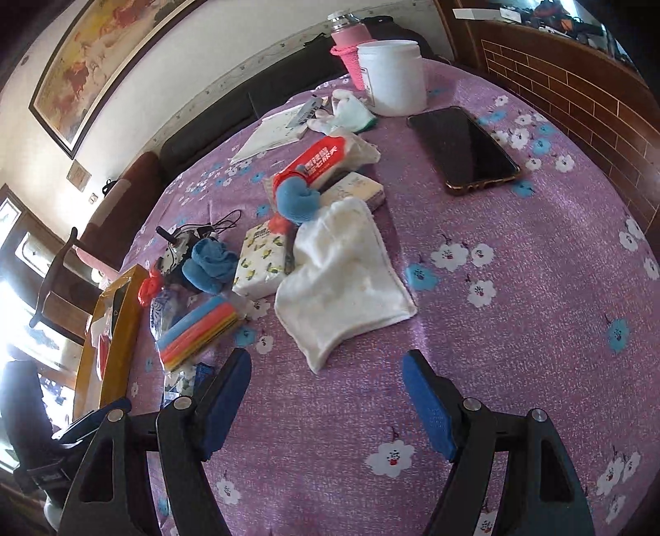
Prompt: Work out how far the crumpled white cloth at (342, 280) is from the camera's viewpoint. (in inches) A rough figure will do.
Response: About 7 in from the camera.

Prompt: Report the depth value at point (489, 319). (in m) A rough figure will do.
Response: Point (489, 319) sits about 0.13 m away.

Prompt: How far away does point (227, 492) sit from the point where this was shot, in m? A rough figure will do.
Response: About 0.14 m from the camera.

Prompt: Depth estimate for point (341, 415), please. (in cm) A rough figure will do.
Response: The depth is 14 cm.

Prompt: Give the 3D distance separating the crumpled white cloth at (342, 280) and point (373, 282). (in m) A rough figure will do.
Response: Close to 0.02 m.

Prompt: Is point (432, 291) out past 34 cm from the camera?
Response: no

